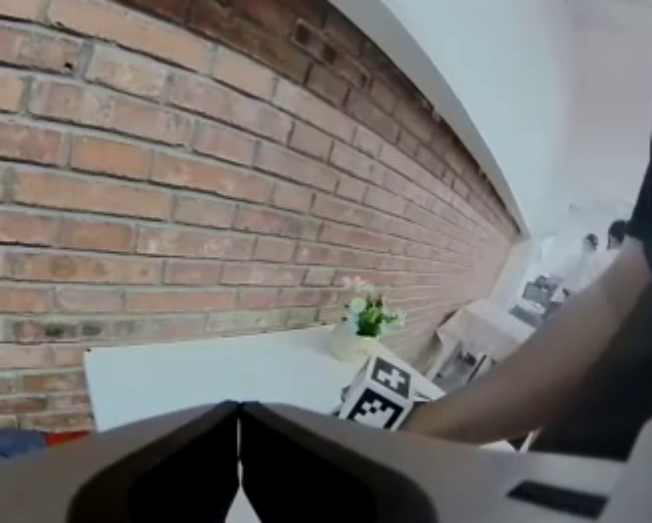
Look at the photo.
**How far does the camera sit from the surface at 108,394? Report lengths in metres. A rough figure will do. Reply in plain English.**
From the viewpoint of this photo, the surface at 108,394 is 0.35 metres away.

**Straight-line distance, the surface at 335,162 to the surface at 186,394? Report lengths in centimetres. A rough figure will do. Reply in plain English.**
The 3D distance between the surface at 335,162 and the surface at 186,394 comes to 55 centimetres.

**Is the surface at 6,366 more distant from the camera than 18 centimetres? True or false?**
true

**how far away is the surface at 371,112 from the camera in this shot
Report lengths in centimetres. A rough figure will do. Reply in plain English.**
Looking through the camera, the surface at 371,112 is about 68 centimetres away.

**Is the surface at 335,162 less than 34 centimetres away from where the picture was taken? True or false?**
false

